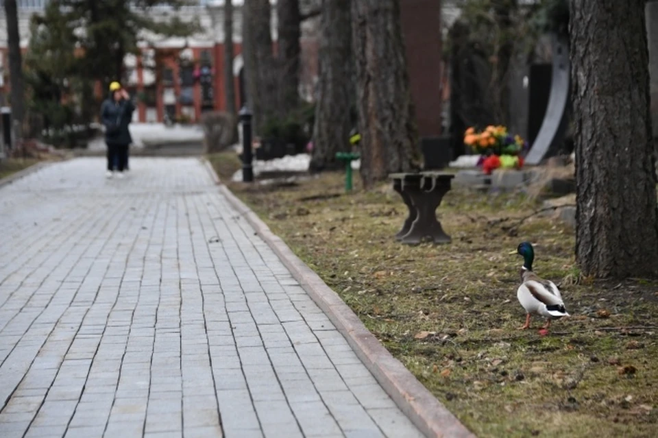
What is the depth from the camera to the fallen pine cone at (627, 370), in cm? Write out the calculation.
Opposite edges: (618, 370), (637, 370)
Actual size across the line of sight ≈ 9.7 cm
Size in the image = 637 − 618 = 19 px
Focal length ≈ 1150 px
Distance from the camera = focal length × actual size ÷ size in the image = 1150 × 9.7 ÷ 19 = 587.1 cm
